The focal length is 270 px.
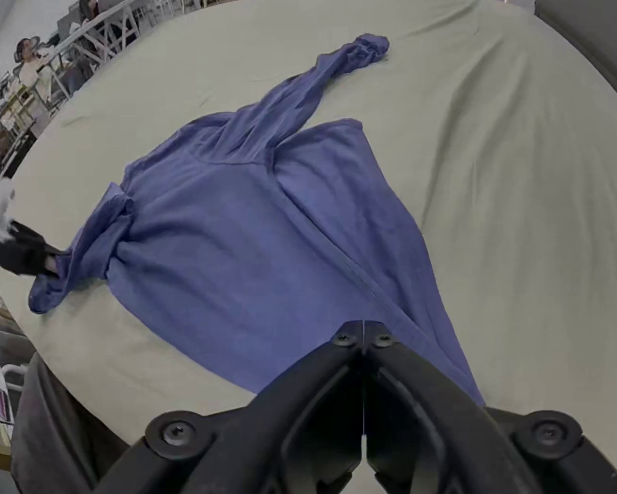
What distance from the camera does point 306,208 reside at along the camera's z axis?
0.875 ft

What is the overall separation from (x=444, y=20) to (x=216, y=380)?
85.6 cm

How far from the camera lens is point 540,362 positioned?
0.158m

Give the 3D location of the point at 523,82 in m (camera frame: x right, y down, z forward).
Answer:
(0.376, -0.287, 0.305)

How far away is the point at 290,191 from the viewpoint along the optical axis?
0.280 meters

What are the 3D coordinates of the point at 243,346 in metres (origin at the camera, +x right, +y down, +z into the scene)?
(-0.058, 0.086, 0.222)

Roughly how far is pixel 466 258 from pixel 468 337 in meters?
0.072

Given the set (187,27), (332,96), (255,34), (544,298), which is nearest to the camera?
(544,298)

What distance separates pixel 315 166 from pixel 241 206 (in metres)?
0.092

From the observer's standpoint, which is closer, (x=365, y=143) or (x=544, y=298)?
(x=544, y=298)

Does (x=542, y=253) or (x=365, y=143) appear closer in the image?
(x=542, y=253)

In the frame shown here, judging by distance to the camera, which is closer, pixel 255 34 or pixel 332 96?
pixel 332 96

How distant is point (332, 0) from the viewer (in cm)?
64.5

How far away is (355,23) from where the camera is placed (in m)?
0.494

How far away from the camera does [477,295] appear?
0.651 ft

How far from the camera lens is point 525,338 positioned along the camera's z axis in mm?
171

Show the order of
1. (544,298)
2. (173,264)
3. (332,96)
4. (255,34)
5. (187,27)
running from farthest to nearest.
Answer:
(187,27)
(255,34)
(332,96)
(173,264)
(544,298)

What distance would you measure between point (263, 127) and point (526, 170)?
1.124 ft

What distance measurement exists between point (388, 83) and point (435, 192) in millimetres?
219

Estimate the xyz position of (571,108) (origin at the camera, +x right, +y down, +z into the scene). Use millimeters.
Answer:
(450, -229, 260)

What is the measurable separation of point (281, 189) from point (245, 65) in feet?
1.215

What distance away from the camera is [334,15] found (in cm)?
54.5

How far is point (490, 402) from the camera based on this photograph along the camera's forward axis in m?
0.159
